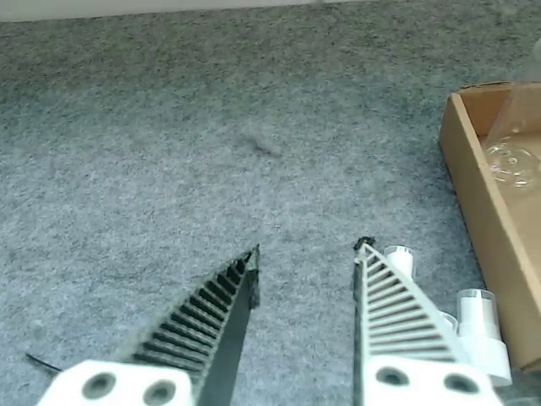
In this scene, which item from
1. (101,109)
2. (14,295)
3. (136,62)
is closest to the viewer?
(14,295)

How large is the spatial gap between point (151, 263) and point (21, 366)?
8.8 cm

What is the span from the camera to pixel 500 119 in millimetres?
228

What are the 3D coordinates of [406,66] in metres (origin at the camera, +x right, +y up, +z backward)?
(0.110, 0.110, -0.310)

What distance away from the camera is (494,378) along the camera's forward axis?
0.167 metres

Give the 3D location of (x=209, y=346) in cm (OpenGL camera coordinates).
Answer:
(-1.4, -3.4, -9.0)

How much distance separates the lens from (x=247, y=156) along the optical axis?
0.277 metres

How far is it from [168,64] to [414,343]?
1.084ft

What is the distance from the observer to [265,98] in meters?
0.309

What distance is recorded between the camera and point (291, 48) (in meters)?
0.340

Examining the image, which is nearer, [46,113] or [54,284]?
[54,284]

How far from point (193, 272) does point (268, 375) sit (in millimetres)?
74

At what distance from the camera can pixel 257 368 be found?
0.646 ft

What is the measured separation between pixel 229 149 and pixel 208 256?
87 millimetres

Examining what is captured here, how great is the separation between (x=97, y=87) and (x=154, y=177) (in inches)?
5.05

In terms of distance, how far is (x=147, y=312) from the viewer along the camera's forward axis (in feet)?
0.724

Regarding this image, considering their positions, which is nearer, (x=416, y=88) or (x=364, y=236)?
(x=364, y=236)

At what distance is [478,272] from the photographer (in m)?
0.211

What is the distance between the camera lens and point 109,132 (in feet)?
1.016

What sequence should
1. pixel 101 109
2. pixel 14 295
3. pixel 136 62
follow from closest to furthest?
1. pixel 14 295
2. pixel 101 109
3. pixel 136 62

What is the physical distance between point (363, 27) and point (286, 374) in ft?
0.972

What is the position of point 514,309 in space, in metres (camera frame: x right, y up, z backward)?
(0.113, -0.050, -0.177)

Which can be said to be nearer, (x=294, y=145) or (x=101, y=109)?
(x=294, y=145)
